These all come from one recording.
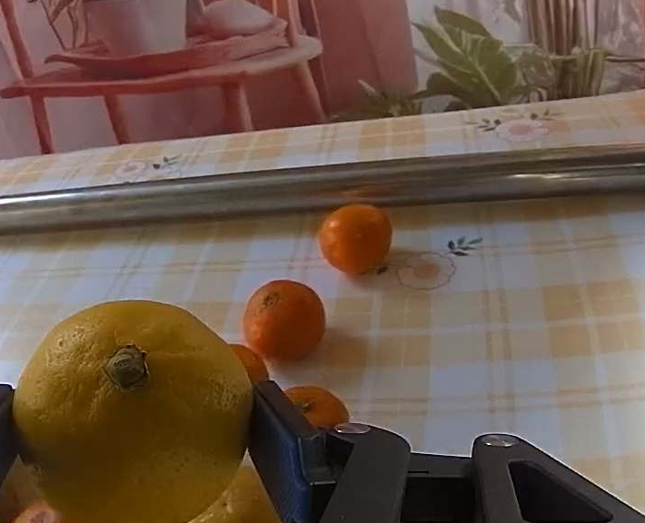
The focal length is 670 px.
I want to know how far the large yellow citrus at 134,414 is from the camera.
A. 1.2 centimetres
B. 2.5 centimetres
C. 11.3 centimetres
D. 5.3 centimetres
C.

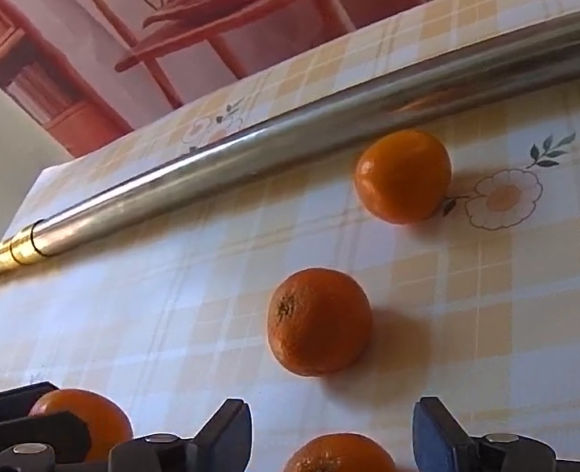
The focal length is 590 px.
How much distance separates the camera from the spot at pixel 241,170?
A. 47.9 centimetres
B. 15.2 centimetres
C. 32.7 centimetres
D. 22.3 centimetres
C.

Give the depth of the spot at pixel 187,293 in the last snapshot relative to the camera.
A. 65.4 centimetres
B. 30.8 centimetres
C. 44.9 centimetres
B.

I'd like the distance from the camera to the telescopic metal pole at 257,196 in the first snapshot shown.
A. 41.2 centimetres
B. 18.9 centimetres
A.

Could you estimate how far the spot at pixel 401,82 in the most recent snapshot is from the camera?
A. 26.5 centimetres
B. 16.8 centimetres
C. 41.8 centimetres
A.

